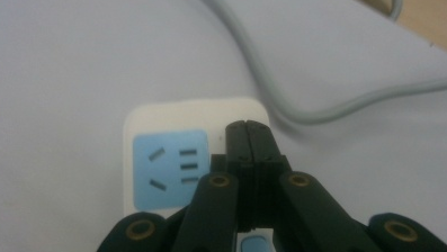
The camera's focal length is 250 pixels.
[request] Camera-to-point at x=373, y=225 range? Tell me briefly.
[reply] It's roughly 0.057 meters from the lens.
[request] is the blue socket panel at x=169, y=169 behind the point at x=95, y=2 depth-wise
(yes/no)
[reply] no
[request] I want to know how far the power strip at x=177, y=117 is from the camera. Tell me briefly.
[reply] I'd say 0.119 meters.
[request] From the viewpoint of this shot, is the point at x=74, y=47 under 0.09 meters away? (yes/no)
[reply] no
